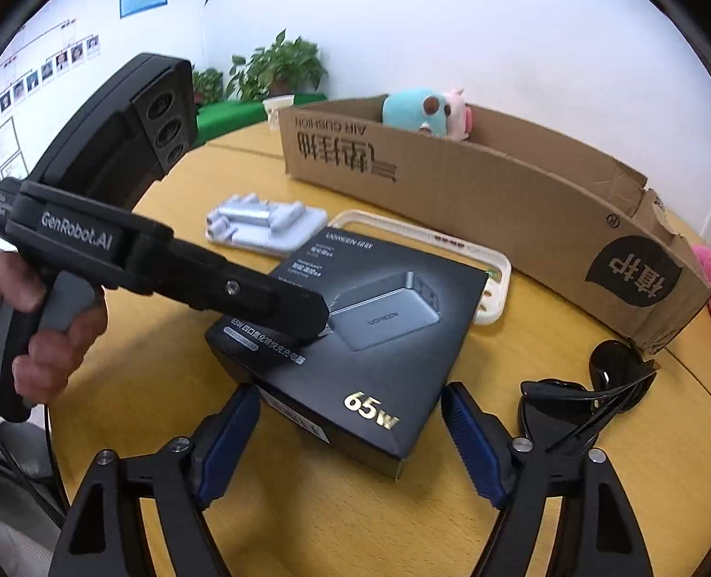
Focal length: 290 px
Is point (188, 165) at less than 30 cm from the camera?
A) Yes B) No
B)
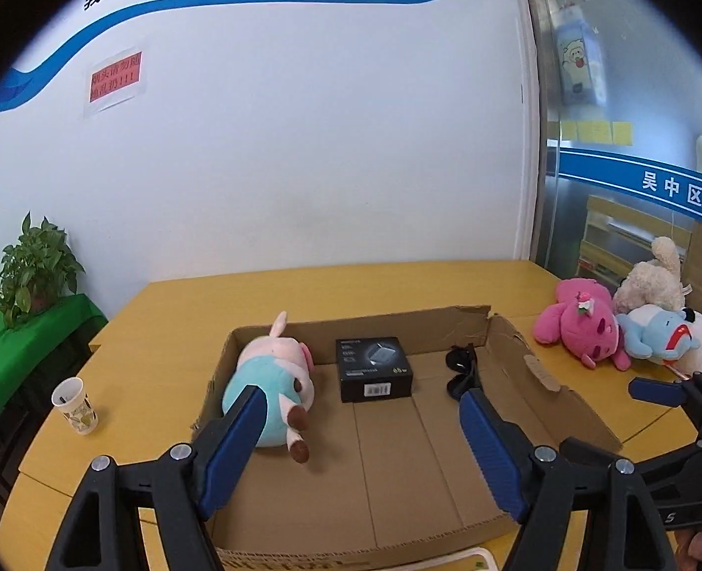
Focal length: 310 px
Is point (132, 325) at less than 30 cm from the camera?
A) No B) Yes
A)
